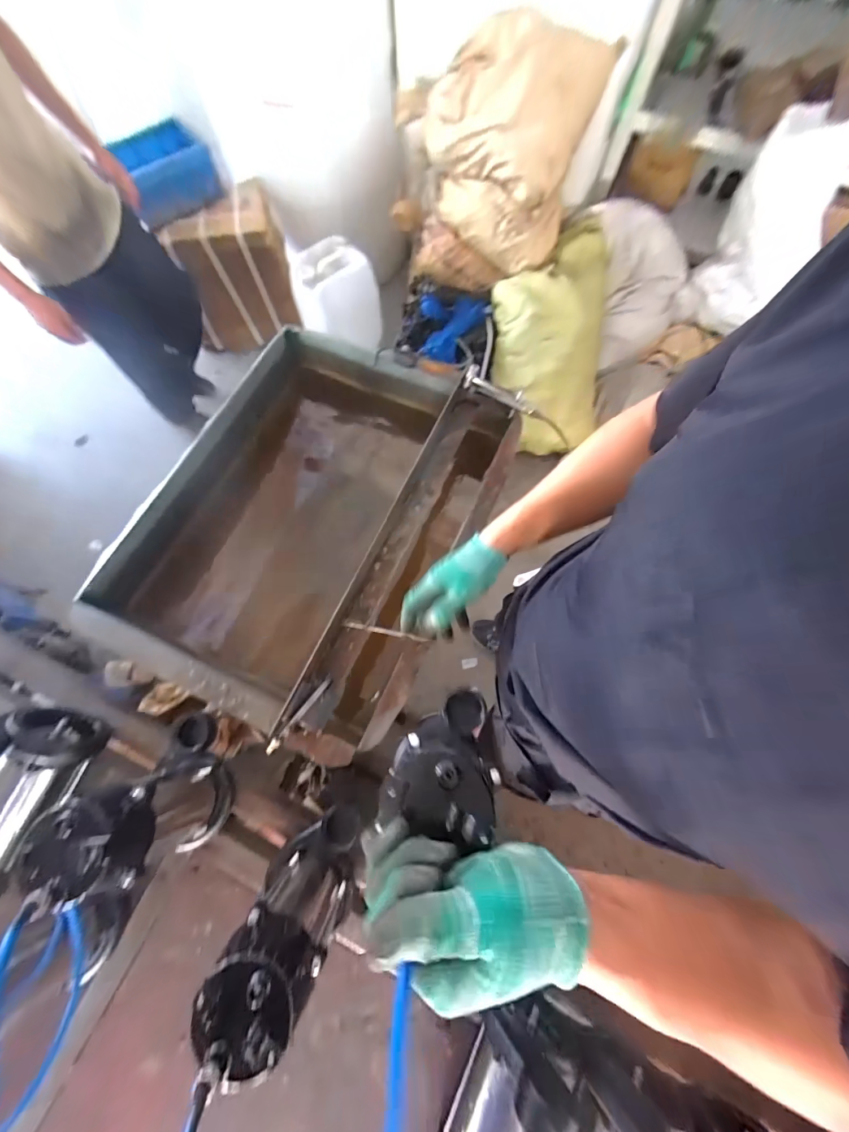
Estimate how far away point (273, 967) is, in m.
0.380
